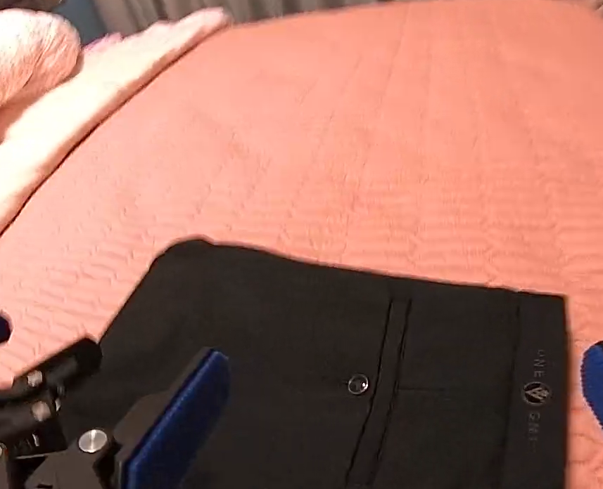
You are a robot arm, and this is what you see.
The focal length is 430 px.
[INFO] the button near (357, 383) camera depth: 31.7 cm.
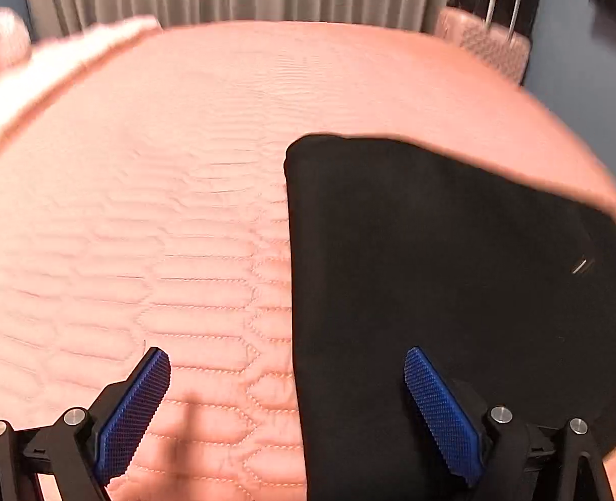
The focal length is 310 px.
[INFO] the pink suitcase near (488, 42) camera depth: 96.7 cm.
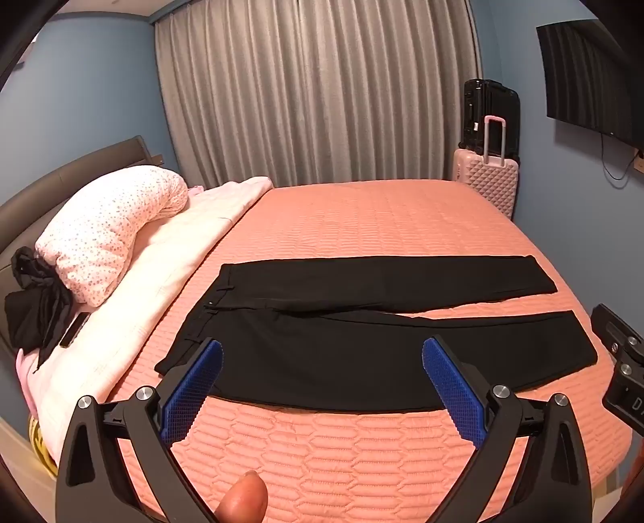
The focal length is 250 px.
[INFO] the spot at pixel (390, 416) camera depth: 31.6 cm.
